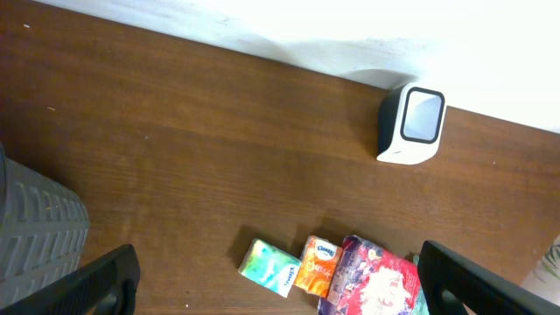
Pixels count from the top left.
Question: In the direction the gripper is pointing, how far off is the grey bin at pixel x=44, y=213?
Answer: 0.113 meters

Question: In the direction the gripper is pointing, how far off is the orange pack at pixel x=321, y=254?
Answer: 0.245 meters

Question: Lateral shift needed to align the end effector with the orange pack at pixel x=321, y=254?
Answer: right: 0.060 meters

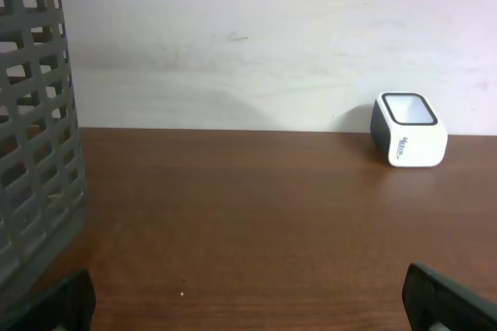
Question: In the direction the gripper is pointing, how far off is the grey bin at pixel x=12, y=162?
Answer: 0.140 meters

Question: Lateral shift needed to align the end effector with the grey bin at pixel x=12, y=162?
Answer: left: 0.177 meters

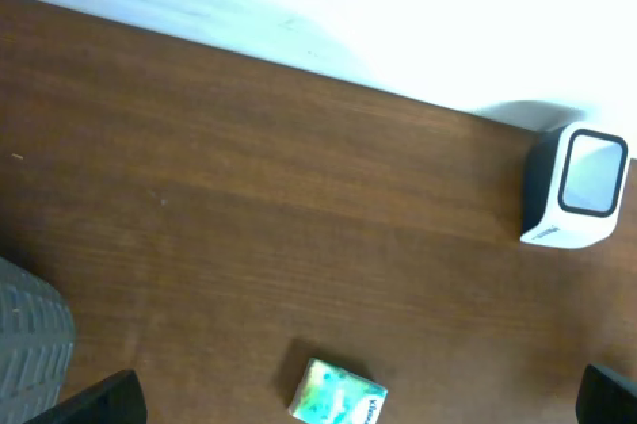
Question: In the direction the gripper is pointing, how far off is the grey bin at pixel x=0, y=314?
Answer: 0.110 meters

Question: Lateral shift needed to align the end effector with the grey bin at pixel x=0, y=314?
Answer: left: 0.184 meters

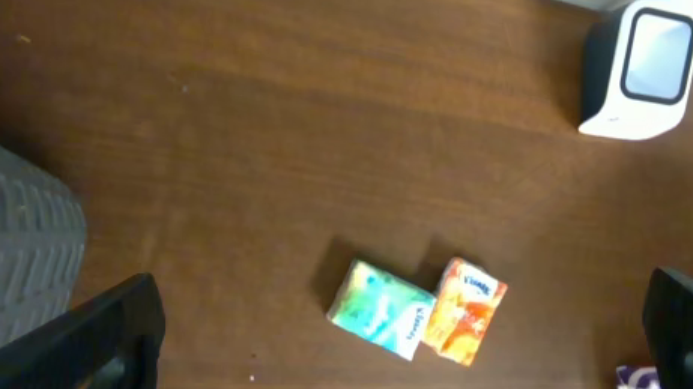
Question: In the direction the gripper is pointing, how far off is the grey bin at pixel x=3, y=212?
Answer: 0.109 meters

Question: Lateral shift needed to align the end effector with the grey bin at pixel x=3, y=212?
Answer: left: 0.184 meters

